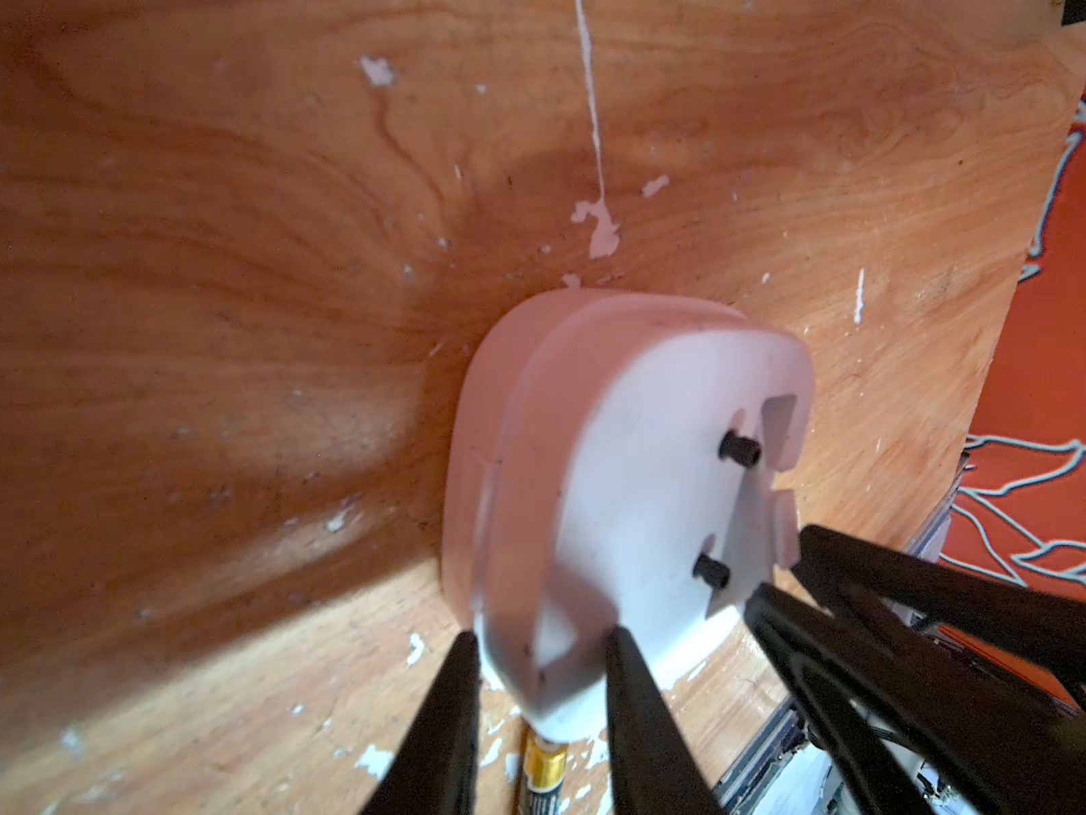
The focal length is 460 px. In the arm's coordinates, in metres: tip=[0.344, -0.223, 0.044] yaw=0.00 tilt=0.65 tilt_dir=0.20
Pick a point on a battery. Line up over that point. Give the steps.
Battery: pixel (546, 756)
Going straight down, the gripper lands at: (543, 653)
Error right in the image ~ 0.017 m
Error up in the image ~ -0.072 m
Image right, in the arm's axes = (cos(yaw), sin(yaw)) = (cos(0.00), sin(0.00)) = (1.000, 0.000)
Image up, in the arm's axes = (-sin(yaw), cos(yaw)) = (0.000, 1.000)
Move = error right * image right + error up * image up = 0.017 * (1.000, 0.000) + (-0.072) * (0.000, 1.000) = (0.017, -0.072) m
New position = tip + move = (0.344, -0.223) + (0.017, -0.072) = (0.361, -0.295) m
Distance to move = sqrt(0.017**2 + (-0.072)**2) = 0.074 m
Lined up before moving (within 0.02 m)? 0.074 >= 0.02, so no
